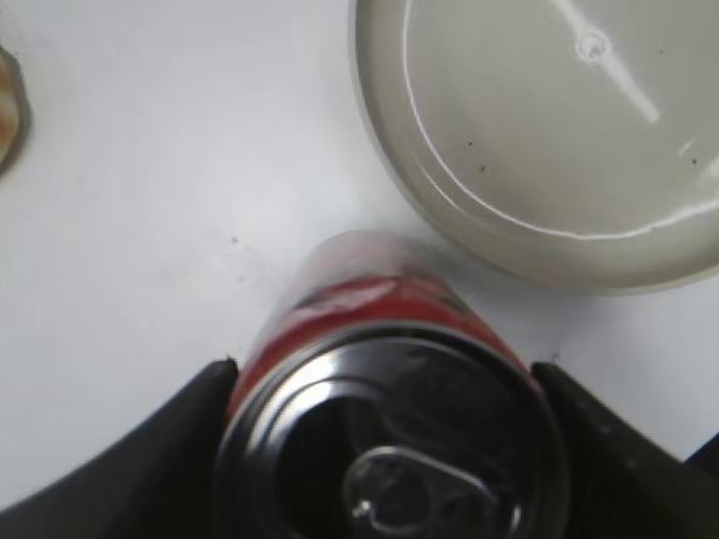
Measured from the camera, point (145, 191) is 26.2 cm away.
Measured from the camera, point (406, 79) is 24.5 cm away.
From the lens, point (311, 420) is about 8.9 cm away.
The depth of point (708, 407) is 26.6 cm.
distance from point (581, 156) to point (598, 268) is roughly 4.9 cm
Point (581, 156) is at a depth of 25.2 cm.
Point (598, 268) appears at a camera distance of 25.1 cm.
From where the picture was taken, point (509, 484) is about 8.8 cm away.
